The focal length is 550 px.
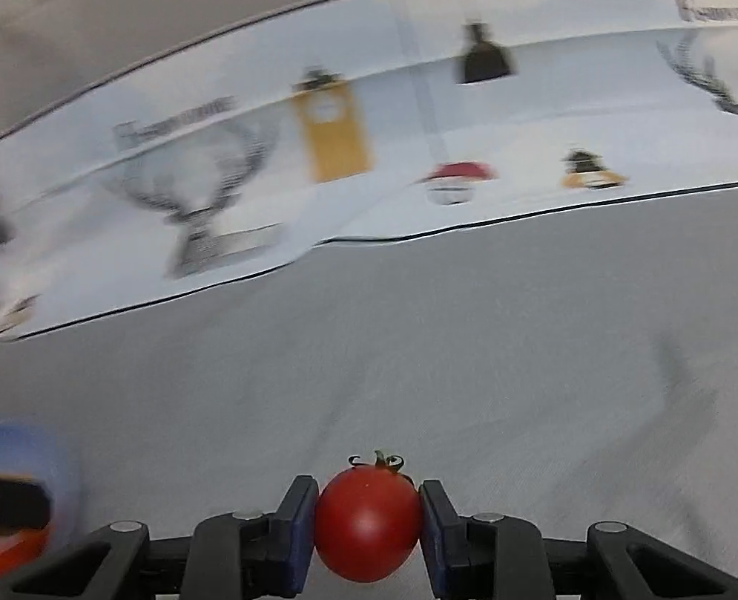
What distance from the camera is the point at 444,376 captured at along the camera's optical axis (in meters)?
0.33

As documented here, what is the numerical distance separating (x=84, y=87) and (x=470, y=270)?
453 mm

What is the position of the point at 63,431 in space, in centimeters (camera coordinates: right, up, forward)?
(-22.8, -9.2, 36.1)

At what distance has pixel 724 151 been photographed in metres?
0.47

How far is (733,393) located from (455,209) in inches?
10.77

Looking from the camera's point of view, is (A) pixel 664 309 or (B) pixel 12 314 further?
(B) pixel 12 314

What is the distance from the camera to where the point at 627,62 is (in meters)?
0.50

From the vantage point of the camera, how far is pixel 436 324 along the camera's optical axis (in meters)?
0.36

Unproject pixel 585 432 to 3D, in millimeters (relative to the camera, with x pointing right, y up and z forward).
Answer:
(114, -67, 270)

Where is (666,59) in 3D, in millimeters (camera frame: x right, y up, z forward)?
(314, 266, 495)

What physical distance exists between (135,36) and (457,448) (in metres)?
0.51

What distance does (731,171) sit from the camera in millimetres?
444

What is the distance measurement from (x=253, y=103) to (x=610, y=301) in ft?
1.29

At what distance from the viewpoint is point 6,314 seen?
54.3 centimetres

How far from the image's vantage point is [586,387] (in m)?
0.29

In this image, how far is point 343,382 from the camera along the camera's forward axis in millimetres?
340

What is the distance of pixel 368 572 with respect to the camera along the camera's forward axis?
0.390ft

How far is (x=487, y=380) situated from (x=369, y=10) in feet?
1.27

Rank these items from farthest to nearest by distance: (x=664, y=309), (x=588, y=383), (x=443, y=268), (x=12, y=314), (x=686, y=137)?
(x=12, y=314)
(x=686, y=137)
(x=443, y=268)
(x=664, y=309)
(x=588, y=383)

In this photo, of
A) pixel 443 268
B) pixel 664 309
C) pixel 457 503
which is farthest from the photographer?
pixel 443 268

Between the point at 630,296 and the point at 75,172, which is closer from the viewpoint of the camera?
the point at 630,296

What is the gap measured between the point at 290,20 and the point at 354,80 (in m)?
0.09

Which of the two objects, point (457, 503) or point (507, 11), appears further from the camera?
point (507, 11)
